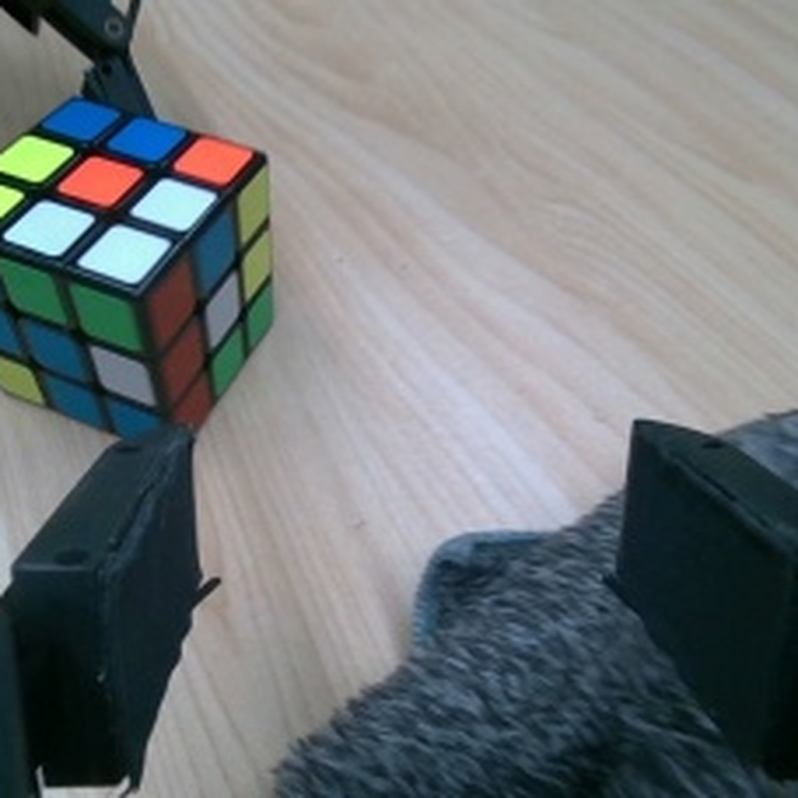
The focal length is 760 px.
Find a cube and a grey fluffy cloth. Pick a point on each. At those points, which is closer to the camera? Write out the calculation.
Cube: at (103, 243), depth ≈ 15.8 cm
Grey fluffy cloth: at (533, 733), depth ≈ 12.8 cm
Depths: 12.8 < 15.8
Answer: grey fluffy cloth
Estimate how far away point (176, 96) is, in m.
0.296
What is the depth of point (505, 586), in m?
0.150
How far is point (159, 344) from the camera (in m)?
0.163
